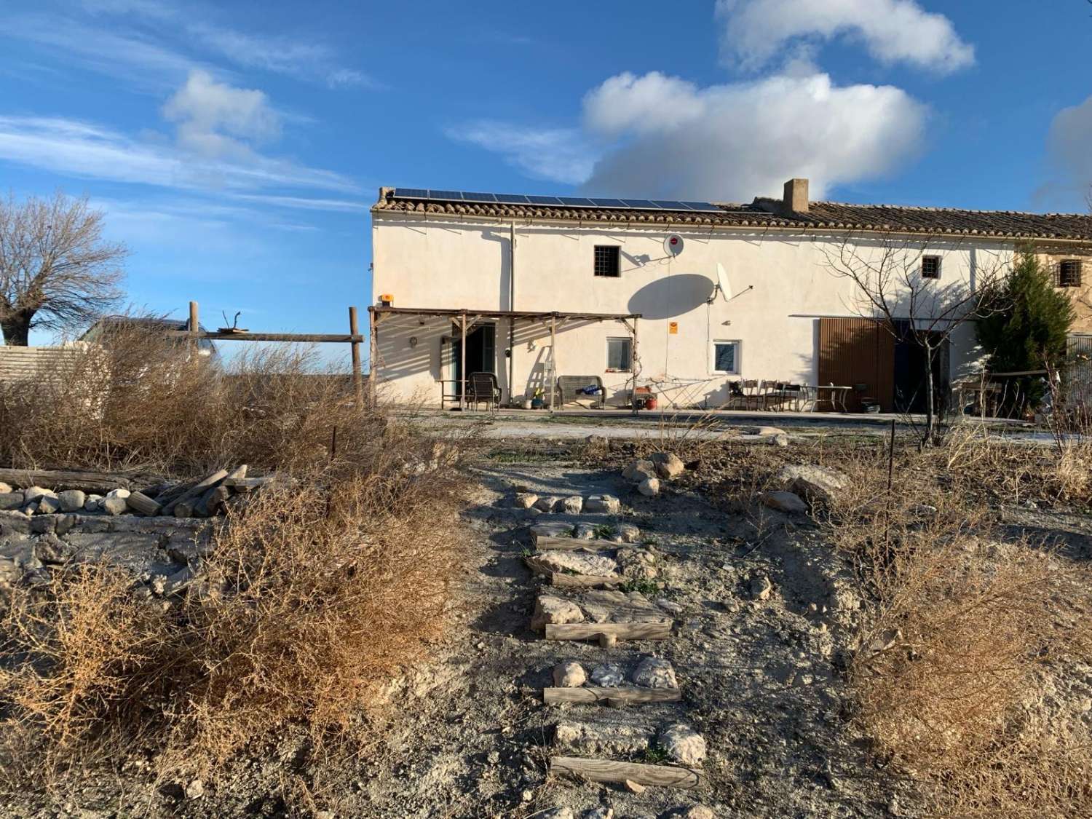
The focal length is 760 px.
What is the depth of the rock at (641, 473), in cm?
655.1
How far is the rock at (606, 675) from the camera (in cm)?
396.5
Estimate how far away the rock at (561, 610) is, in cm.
438.7
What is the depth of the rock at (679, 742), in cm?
349.4
